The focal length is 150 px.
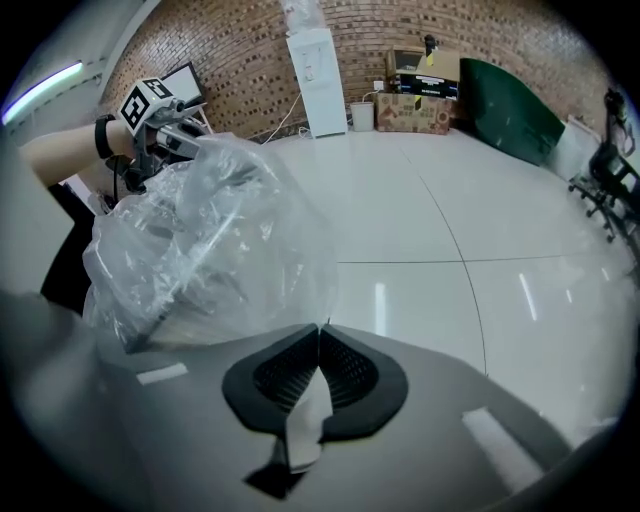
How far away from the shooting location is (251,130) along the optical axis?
53.50 inches

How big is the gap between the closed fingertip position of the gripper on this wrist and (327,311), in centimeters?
22.7

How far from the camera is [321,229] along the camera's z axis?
460 mm

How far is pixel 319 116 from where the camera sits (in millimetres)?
943

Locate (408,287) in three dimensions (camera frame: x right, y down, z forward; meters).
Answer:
(0.200, 0.084, 0.307)

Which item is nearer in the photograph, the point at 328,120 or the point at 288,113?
the point at 328,120

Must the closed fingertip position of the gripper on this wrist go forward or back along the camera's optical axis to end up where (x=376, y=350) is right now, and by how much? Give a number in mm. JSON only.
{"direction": "back", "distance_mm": 38}

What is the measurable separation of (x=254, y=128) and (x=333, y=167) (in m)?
1.41

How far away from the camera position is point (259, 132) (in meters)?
1.38

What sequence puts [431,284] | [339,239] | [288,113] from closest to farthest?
1. [431,284]
2. [339,239]
3. [288,113]

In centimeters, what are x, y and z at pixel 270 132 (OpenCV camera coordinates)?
(-54.8, -130.8, 137.6)

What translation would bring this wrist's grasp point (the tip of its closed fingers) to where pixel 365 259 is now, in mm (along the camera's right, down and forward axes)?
(123, -30, 266)

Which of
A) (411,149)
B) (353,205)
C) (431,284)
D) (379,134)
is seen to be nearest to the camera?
(431,284)

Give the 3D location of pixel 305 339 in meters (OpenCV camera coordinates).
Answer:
(-0.009, 0.058, 0.090)

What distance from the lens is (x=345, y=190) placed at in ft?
1.84

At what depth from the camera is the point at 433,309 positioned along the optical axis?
0.27 m

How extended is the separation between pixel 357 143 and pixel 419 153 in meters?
0.40

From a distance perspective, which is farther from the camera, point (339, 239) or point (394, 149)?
point (394, 149)

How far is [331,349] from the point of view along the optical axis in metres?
0.09

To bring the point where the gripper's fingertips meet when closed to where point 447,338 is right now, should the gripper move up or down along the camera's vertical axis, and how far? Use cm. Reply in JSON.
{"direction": "down", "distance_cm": 12.6}

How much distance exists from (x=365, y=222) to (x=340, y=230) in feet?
0.27

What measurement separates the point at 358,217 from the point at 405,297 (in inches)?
10.75

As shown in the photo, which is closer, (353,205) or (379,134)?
(353,205)

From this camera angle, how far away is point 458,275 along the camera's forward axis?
0.945 feet

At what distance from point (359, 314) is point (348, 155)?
0.82 m

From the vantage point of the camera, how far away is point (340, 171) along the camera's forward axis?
0.66m

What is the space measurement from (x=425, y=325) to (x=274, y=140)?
1.97m
